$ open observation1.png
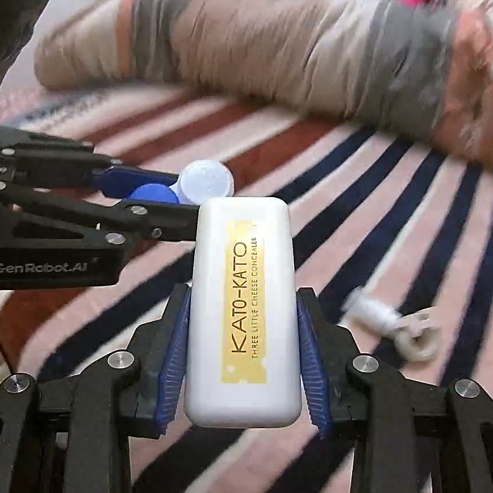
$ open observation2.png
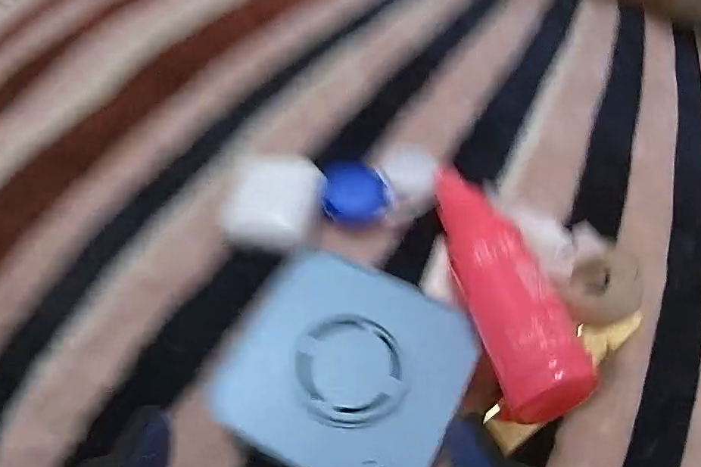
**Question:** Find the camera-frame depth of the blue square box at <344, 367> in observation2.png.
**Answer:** 160mm

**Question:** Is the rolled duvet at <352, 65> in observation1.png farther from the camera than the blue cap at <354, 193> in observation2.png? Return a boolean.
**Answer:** true

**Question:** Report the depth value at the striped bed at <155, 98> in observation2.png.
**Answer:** 282mm

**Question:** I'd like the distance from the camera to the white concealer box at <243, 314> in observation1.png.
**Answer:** 105mm

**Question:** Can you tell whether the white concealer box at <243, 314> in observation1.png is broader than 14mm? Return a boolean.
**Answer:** true

